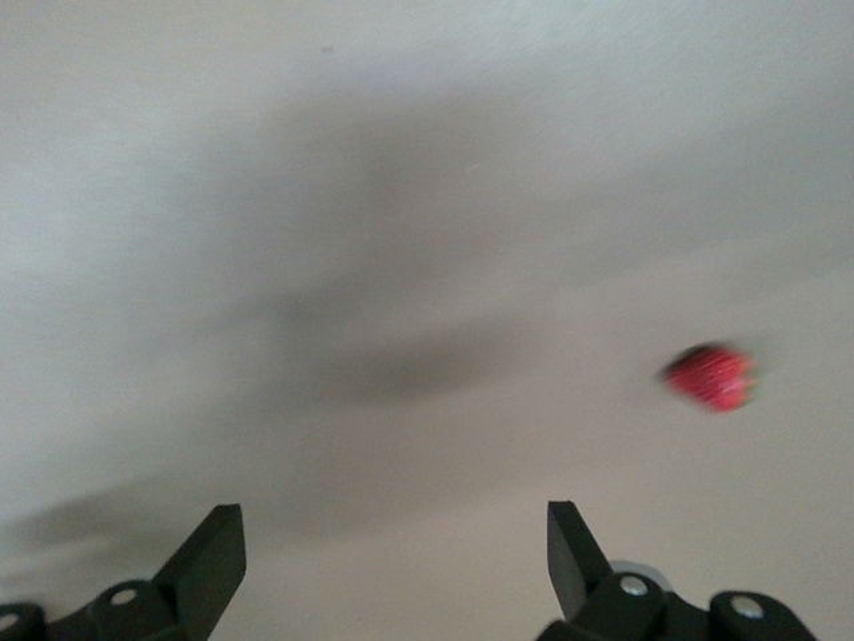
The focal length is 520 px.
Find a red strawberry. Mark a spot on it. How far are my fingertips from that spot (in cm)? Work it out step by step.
Where the fingertips would meet: pixel (396, 510), depth ≈ 16.4 cm
Red strawberry: pixel (713, 373), depth ≈ 25.0 cm
Forward = object depth − fingertip depth = 25.0 − 16.4 = 8.6 cm
Right of the fingertips ≈ 14.9 cm
Down from the fingertips ≈ -3.5 cm
Total distance = √(forward² + right² + down²) = √(8.6² + 14.9² + (-3.5)²) = 17.6 cm
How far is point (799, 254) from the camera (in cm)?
23.9
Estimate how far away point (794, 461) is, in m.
0.293
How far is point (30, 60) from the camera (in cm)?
22.3
